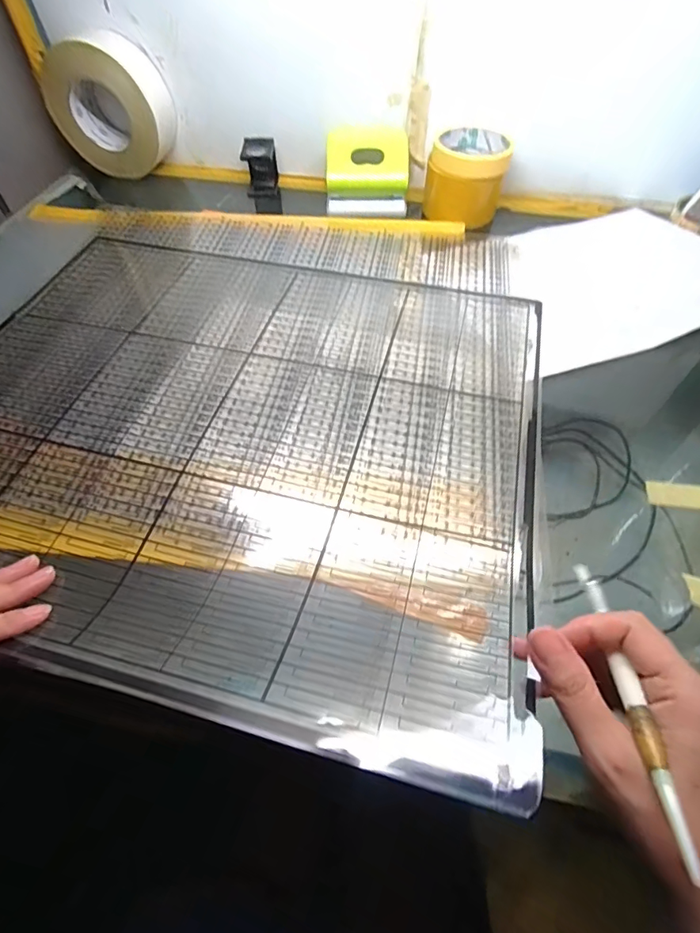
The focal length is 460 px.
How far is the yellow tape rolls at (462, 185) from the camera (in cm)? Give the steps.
Edge pixels: (491, 130), (466, 230)
Actual span: about 12.4 cm
Span in the image = sqrt((491 - 466)^2 + (230 - 130)^2) = 103 px
Depth = focal length * actual span / span in the image = 460 * 12.4 / 103 = 55.4 cm
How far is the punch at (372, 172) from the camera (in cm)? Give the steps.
Edge pixels: (367, 126), (367, 217)
Actual span: about 11.0 cm
Span in the image = 217 - 126 = 91 px
Depth = focal length * actual span / span in the image = 460 * 11.0 / 91 = 55.6 cm
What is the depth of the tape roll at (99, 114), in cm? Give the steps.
Edge pixels: (107, 31), (108, 176)
Actual span: about 18.7 cm
Span in the image = sqrt((108 - 107)^2 + (176 - 31)^2) = 145 px
Depth = focal length * actual span / span in the image = 460 * 18.7 / 145 = 59.3 cm
